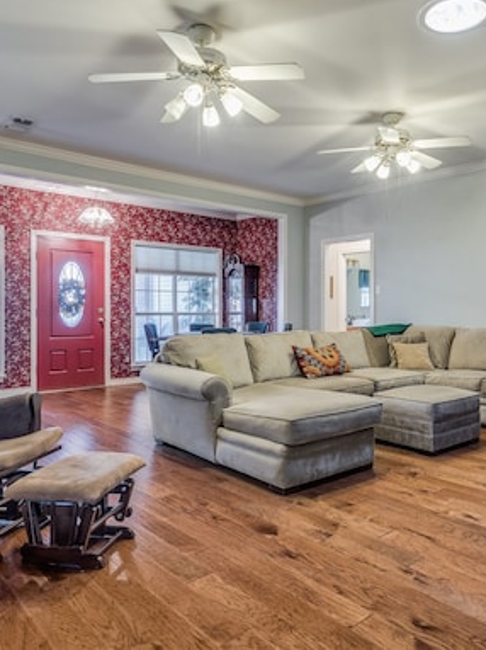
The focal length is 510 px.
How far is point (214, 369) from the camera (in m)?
3.86
